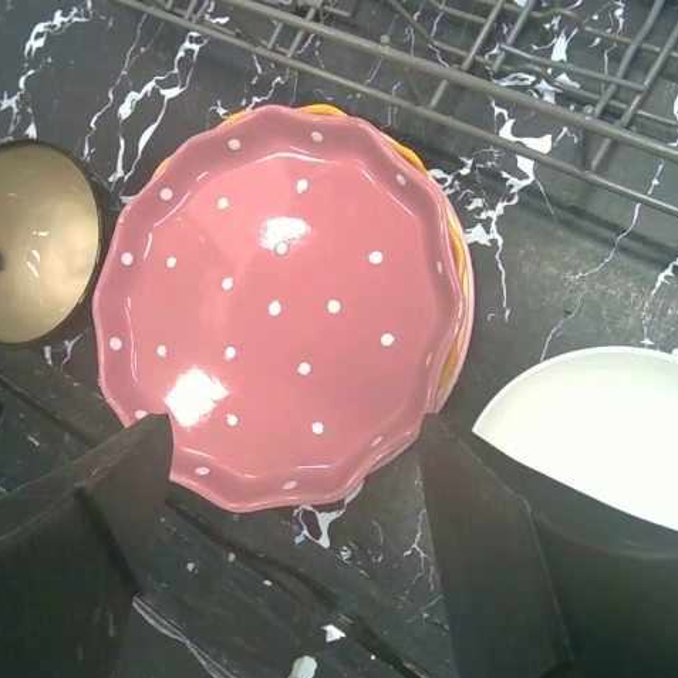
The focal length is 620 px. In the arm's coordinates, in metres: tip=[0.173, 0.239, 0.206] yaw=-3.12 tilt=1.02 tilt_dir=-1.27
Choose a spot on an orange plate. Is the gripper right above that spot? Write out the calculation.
Orange plate: pixel (455, 294)
Spot straight below the gripper: (445, 412)
Gap right in the image ≈ 0.018 m
Gap up in the image ≈ 0.051 m
Image right, in the arm's axes = (cos(yaw), sin(yaw)) = (cos(-3.12), sin(-3.12)) = (-1.000, -0.022)
Image up, in the arm's axes = (-sin(yaw), cos(yaw)) = (0.022, -1.000)
Move = gap right × image right + gap up × image up = 0.018 × (-1.000, -0.022) + 0.051 × (0.022, -1.000) = (-0.017, -0.051) m
Target = tip + move = (0.173, 0.239) + (-0.017, -0.051) = (0.156, 0.188) m
Distance to move = √((-0.017)² + (-0.051)²) = 0.054 m
Lined up (within 0.02 m)? 0.054 ≥ 0.02, so no
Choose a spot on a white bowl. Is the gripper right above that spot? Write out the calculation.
White bowl: pixel (644, 448)
Spot straight below the gripper: (445, 412)
Gap right in the image ≈ 0.087 m
Gap up in the image ≈ -0.012 m
Image right, in the arm's axes = (cos(yaw), sin(yaw)) = (cos(-3.12), sin(-3.12)) = (-1.000, -0.022)
Image up, in the arm's axes = (-sin(yaw), cos(yaw)) = (0.022, -1.000)
Move = gap right × image right + gap up × image up = 0.087 × (-1.000, -0.022) + (-0.012) × (0.022, -1.000) = (-0.087, 0.010) m
Target = tip + move = (0.173, 0.239) + (-0.087, 0.010) = (0.086, 0.249) m
Distance to move = √((-0.087)² + 0.010²) = 0.088 m
Lined up (within 0.02 m)? 0.088 ≥ 0.02, so no
